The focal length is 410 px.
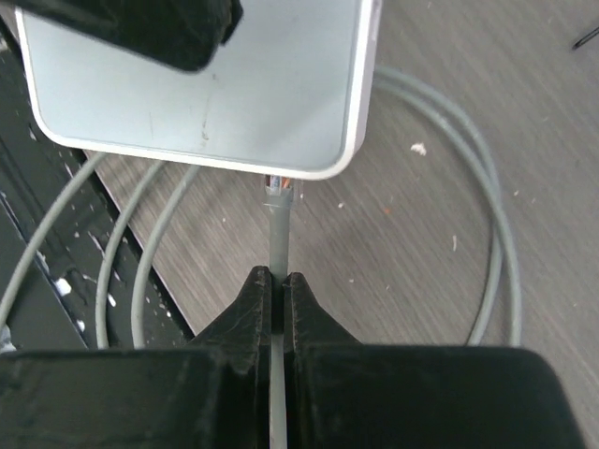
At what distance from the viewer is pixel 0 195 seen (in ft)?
0.90

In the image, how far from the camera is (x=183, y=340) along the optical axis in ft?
0.87

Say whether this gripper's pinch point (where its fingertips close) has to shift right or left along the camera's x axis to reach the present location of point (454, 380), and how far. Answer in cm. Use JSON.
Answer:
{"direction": "right", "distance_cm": 2.0}

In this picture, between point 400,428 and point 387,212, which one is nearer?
point 400,428

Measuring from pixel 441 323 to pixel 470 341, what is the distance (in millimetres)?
21

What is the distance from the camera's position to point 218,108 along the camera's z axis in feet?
0.35

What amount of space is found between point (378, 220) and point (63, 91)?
0.639 ft

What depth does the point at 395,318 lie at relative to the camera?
261 millimetres

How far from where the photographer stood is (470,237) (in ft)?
0.86

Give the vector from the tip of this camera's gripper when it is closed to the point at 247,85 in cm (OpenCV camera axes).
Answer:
(-0.6, -5.6, -4.5)

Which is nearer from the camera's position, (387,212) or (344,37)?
(344,37)

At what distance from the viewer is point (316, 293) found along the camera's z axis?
263mm

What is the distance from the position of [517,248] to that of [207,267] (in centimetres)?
20.1

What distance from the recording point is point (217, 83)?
106 millimetres

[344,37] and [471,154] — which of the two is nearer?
[344,37]

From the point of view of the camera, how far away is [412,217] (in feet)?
0.87

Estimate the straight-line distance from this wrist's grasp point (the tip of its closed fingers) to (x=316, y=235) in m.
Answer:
0.12

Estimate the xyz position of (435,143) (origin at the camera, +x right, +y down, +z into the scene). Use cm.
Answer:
(8.8, -5.3, 26.6)

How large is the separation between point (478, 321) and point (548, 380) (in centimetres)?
24.4

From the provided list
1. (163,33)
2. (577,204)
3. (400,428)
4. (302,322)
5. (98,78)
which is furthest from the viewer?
(577,204)

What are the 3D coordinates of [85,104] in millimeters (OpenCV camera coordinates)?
(-63, -35, 117)

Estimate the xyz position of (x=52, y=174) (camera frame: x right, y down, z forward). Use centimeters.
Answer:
(-17.1, -3.5, 27.5)

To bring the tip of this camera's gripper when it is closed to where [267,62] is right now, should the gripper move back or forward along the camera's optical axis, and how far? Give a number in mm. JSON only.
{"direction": "back", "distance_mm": 48}

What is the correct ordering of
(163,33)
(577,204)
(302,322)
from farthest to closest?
1. (577,204)
2. (302,322)
3. (163,33)

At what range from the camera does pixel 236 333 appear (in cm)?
8.5

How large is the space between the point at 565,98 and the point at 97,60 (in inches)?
10.91

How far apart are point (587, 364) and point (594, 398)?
0.02 m
